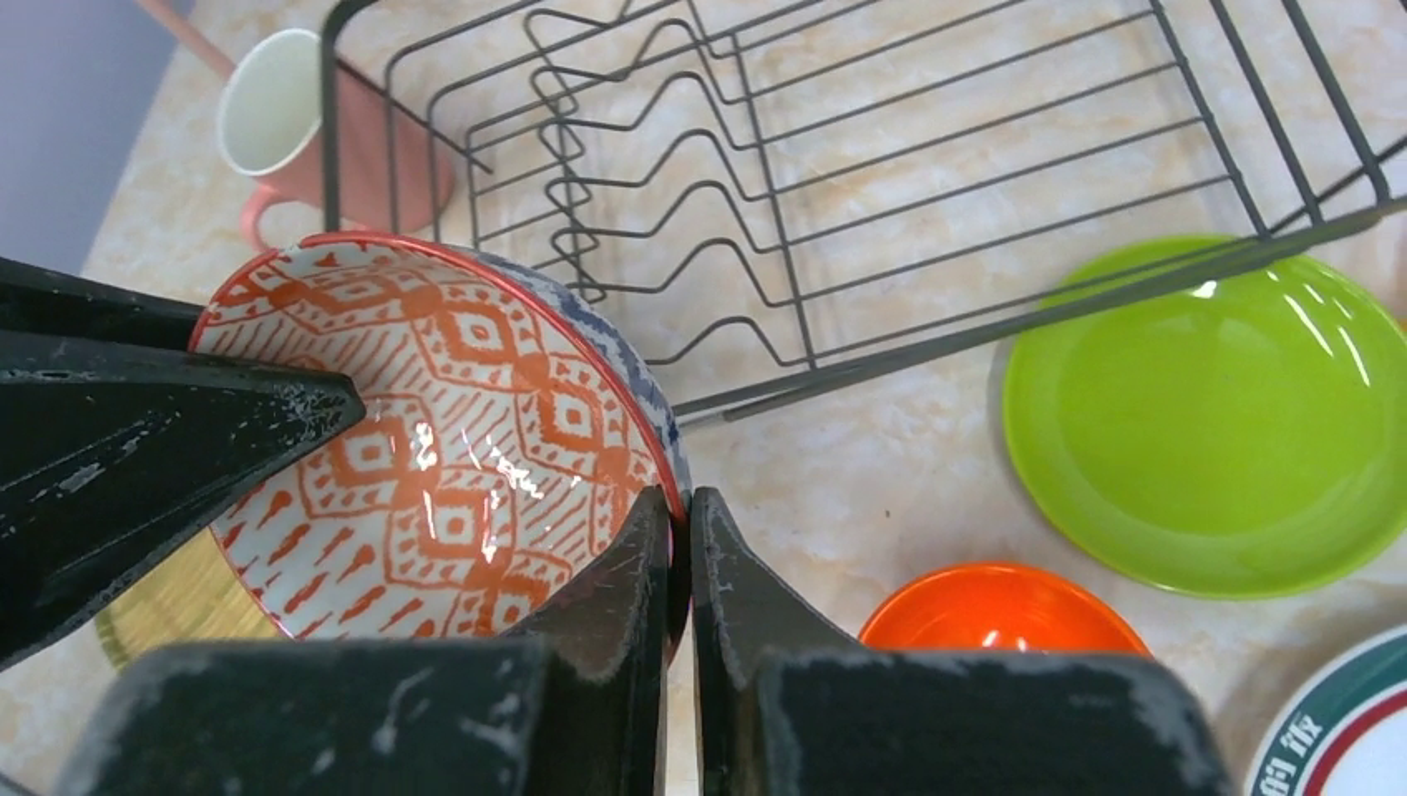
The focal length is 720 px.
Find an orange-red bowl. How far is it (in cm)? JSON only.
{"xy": [979, 606], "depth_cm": 27.3}
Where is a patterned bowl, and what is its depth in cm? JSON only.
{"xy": [417, 534], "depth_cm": 17.8}
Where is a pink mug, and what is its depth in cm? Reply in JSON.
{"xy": [271, 100], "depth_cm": 38.7}
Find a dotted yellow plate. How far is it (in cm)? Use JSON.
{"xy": [188, 604], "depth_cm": 42.5}
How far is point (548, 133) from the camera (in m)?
0.444
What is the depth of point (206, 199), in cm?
52.2
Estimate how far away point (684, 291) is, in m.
0.388
